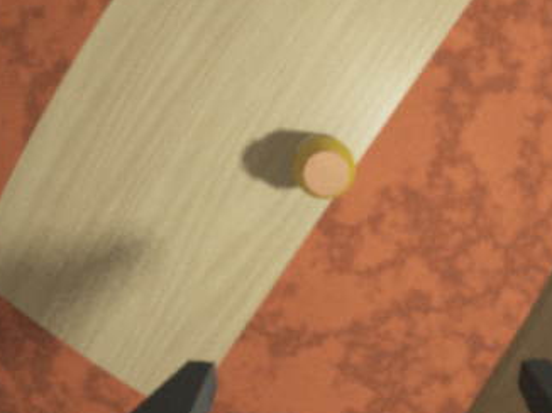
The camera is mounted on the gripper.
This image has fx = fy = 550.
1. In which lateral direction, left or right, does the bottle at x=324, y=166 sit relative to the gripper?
left
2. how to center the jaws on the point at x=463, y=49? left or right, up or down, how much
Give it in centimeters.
10.4 right, 9.9 up
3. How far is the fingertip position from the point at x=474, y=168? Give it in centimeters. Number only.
37.1
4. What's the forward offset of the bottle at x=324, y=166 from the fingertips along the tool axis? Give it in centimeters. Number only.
22.7
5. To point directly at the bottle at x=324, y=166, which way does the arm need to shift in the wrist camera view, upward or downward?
up
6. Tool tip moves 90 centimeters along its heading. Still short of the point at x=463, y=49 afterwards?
No.
